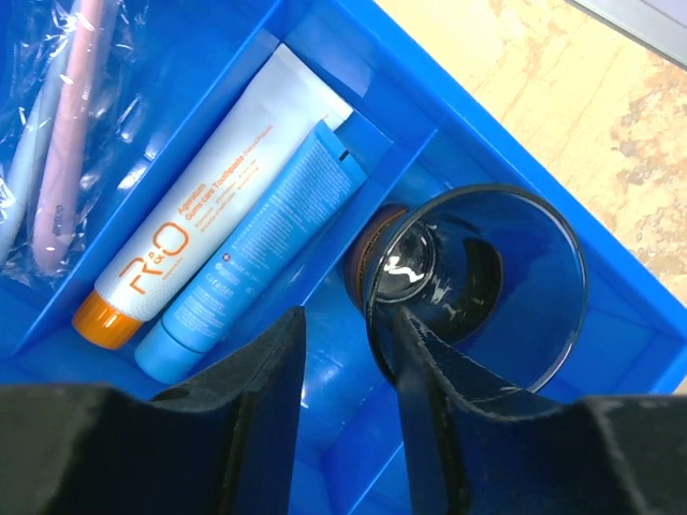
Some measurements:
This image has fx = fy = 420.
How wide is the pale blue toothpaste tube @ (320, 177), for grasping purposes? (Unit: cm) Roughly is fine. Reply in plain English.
The true width of the pale blue toothpaste tube @ (320, 177) is 3cm.
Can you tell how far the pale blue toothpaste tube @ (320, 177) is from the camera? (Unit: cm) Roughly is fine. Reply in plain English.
The z-distance from the camera to the pale blue toothpaste tube @ (320, 177) is 22cm.
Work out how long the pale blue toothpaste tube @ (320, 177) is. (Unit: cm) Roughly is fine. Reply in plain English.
A ruler laid along the pale blue toothpaste tube @ (320, 177) would read about 15cm.
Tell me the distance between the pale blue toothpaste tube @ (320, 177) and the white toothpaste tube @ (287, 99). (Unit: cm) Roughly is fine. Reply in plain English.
The distance of the pale blue toothpaste tube @ (320, 177) from the white toothpaste tube @ (287, 99) is about 4cm.
